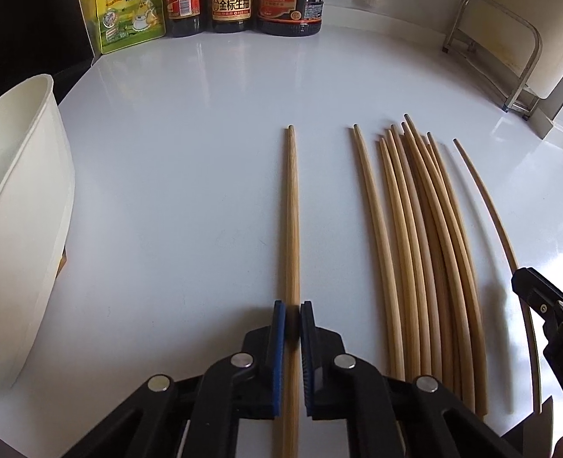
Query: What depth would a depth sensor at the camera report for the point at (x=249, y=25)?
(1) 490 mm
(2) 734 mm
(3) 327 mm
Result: (3) 327 mm
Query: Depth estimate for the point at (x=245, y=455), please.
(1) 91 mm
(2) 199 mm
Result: (1) 91 mm
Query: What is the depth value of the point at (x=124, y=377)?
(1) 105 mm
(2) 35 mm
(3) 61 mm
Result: (1) 105 mm
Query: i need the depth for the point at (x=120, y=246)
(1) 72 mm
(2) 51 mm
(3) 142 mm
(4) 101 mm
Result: (3) 142 mm
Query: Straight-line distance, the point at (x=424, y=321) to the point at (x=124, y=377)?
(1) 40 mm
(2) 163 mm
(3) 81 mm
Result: (2) 163 mm
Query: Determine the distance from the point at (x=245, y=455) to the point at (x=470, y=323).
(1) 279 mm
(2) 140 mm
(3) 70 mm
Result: (2) 140 mm
